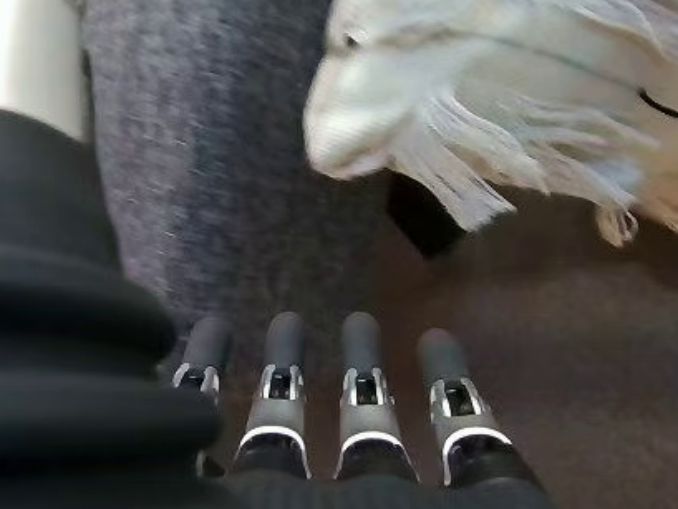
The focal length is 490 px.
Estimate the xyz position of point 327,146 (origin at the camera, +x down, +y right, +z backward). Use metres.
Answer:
(-0.049, -0.006, -0.227)

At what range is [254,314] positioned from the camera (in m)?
0.32

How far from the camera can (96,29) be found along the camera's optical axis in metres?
0.32

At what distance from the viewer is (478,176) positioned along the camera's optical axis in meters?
0.24

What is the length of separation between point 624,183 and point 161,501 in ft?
0.87

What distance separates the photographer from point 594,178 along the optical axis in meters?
0.25

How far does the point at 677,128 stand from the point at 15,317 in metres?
0.28

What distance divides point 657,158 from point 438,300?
405mm

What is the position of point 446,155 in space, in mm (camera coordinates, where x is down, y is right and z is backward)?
(-45, 48, -229)

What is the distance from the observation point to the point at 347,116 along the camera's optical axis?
0.22 m

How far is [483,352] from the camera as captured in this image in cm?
60.7

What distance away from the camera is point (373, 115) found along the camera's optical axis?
0.22 meters

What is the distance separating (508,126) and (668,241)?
35.2 centimetres

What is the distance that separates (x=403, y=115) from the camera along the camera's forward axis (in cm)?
21.6

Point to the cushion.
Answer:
[609,40]
